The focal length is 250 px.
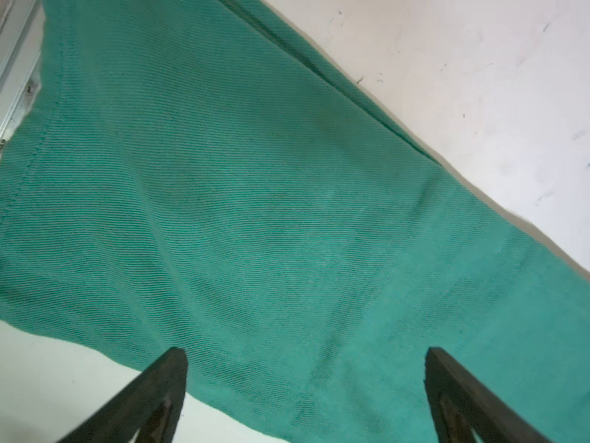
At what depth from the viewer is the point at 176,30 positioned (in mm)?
141

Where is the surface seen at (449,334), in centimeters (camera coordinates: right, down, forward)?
(12.1, 8.2, 18.7)

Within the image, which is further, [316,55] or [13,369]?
[13,369]

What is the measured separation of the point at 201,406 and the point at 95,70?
0.747ft

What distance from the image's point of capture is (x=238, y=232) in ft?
0.542

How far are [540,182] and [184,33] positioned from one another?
0.819ft

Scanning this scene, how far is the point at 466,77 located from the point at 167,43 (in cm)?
18.2

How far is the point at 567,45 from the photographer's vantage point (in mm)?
151

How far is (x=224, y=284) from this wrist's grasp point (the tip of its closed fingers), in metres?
0.095

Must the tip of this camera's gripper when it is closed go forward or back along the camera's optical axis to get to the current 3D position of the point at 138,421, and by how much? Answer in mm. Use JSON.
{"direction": "back", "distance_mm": 23}

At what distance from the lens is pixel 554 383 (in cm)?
20.1

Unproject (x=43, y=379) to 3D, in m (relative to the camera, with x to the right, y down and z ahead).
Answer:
(-0.181, 0.106, 0.187)

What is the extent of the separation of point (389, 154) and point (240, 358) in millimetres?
173

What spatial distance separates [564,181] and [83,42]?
0.320 metres

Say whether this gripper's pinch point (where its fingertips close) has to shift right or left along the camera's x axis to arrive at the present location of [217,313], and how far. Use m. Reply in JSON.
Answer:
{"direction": "left", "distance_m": 0.058}

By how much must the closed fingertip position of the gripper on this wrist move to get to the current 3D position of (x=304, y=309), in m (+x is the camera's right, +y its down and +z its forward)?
(0.003, 0.009, 0.084)

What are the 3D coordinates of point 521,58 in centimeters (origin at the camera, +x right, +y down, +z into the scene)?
(14.6, -9.8, 15.1)

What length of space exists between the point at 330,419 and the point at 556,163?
24.8 cm

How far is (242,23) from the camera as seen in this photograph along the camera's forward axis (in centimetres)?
14.2

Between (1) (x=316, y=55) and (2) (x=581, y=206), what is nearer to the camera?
(1) (x=316, y=55)

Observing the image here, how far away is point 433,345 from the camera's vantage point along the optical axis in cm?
18.9

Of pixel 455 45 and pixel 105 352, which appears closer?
pixel 455 45

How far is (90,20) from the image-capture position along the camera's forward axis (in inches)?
5.54

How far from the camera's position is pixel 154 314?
0.581ft

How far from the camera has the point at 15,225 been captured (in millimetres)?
158
